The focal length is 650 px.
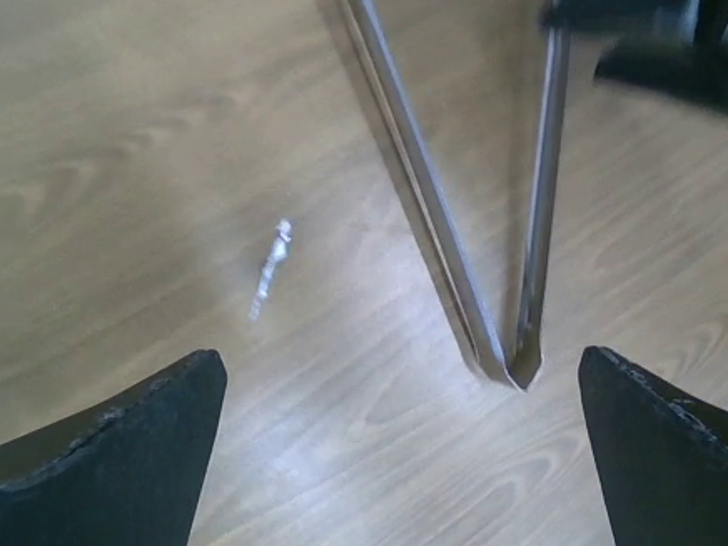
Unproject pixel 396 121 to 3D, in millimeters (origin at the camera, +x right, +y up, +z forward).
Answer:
(16, 75, 322)

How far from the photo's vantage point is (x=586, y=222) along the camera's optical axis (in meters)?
0.353

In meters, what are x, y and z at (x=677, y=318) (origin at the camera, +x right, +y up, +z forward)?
(0.183, -0.026, 0.370)

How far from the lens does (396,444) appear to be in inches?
12.57

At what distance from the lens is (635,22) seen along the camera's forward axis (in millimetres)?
233

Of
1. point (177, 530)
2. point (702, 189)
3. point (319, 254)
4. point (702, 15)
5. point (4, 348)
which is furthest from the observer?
point (702, 189)

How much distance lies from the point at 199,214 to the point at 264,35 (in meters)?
0.088

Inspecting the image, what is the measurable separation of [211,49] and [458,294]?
164mm

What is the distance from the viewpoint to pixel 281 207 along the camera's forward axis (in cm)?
30.5

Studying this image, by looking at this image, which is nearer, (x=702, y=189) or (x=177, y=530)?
(x=177, y=530)

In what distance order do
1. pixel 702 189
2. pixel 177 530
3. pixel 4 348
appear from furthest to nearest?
pixel 702 189, pixel 4 348, pixel 177 530

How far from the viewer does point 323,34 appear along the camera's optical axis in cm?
31.3

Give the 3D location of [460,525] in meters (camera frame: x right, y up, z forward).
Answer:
(0.049, -0.129, 0.328)

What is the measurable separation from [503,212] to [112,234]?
18.8cm

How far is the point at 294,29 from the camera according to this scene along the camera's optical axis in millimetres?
309

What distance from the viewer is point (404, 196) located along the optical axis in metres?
0.323

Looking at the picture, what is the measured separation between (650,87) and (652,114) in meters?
0.080

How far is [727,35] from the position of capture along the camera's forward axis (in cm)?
21.4

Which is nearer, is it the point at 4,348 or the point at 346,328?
the point at 4,348

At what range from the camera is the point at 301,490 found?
0.306m

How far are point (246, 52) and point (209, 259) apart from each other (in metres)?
0.096

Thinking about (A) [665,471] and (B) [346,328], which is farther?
(B) [346,328]

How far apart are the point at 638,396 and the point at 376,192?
0.718 feet
